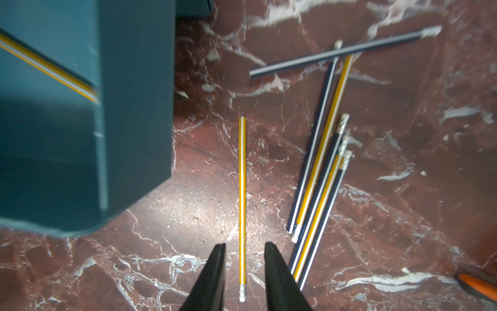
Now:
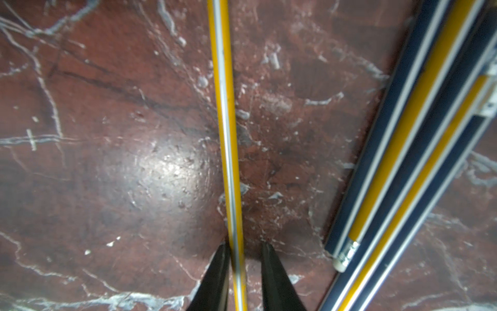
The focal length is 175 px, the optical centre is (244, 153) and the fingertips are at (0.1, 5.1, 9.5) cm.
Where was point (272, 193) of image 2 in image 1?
[261, 199]
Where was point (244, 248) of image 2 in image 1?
[246, 228]
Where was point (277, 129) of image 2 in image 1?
[263, 170]
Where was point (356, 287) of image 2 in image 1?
[303, 253]
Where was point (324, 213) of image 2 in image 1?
[285, 211]
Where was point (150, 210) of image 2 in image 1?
[204, 204]
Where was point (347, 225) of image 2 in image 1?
[294, 216]
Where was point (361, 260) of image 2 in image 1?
[303, 237]
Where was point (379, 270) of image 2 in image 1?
[313, 244]
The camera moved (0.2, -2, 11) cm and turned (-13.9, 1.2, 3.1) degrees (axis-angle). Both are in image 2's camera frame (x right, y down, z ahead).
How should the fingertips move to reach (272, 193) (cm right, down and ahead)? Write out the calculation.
In image 1: (261, 199)
Lens distortion: small, but non-square pixels can throw off triangulation
Depth ~ 8.6 cm
Right of the camera = (x - centre x) * depth / focal length = (272 - 244) * 8.6 / 175 = 1.4 cm
Down from the camera = (y - centre y) * depth / focal length = (193 - 153) * 8.6 / 175 = 2.0 cm
From the fingertips = (right, down, depth) - fingertips = (1.4, 2.0, 8.6) - (0.1, 5.1, 9.5) = (1.3, -3.1, -0.9) cm
Between the fingers? no
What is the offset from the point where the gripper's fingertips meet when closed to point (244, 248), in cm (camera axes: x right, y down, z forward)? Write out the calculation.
In image 1: (246, 228)
Lens distortion: small
Corrected for the turn = (246, 228) rotated by (13.9, -1.2, -3.1) degrees = (245, 182)
Parallax in y = 182 - 248 = -66 px
Pixels from centre = 182 - 153 = 29 px
Depth = (focal length * move down - pixels from centre * move ahead) / parallax = (175 * (-2) - 29 * 11) / (-66) = (-350 - 319) / (-66) = -669 / (-66) = 10.1 cm
Right of the camera ~ 0.0 cm
Down from the camera ~ 5.1 cm
From the fingertips = (right, down, depth) - fingertips = (0.0, 5.1, 10.1) - (0.1, 5.1, 9.5) = (-0.1, 0.0, 0.6) cm
Between the fingers? yes
